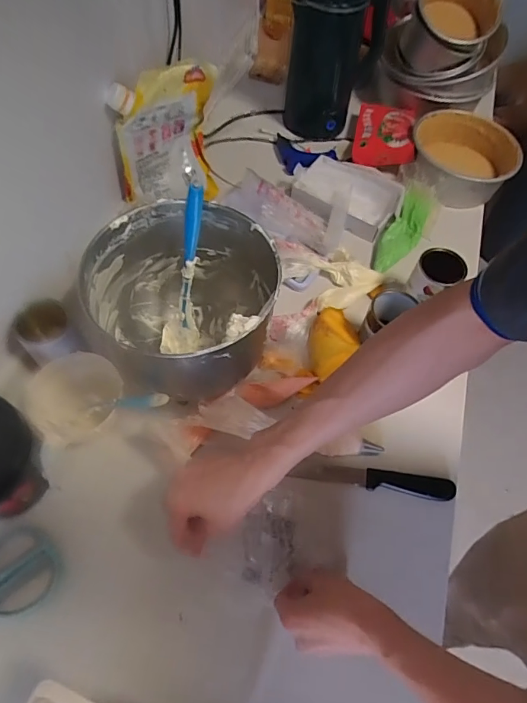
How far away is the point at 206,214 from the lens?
22.72 inches

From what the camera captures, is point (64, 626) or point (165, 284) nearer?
point (64, 626)

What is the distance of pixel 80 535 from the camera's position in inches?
21.92

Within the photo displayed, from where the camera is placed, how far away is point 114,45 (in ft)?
2.431

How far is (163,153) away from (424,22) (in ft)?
2.014

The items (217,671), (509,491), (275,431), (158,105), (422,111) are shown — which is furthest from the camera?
(509,491)

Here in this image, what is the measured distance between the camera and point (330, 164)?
89.8cm

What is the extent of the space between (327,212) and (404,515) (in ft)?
1.830

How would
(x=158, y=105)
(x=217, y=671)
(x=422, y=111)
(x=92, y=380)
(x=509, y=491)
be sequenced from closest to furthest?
(x=217, y=671)
(x=92, y=380)
(x=158, y=105)
(x=422, y=111)
(x=509, y=491)

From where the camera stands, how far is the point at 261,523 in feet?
1.816

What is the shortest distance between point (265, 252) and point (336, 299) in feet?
0.707

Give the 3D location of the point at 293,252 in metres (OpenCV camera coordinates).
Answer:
(0.052, -0.167, 0.746)

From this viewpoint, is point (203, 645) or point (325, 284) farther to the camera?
point (325, 284)

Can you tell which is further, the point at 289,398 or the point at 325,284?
the point at 325,284

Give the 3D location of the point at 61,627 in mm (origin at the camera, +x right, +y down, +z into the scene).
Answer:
(-231, 315, 504)

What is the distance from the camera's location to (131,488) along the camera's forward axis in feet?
1.947

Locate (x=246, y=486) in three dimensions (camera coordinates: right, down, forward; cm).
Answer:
(-1.7, 13.4, 43.6)

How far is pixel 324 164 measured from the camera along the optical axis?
89.5 centimetres

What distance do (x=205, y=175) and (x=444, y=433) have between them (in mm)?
621

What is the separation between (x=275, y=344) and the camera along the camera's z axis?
66.3cm

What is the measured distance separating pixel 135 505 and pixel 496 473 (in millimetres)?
1213

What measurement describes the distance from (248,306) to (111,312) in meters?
0.199

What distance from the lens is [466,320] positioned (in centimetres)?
35.7
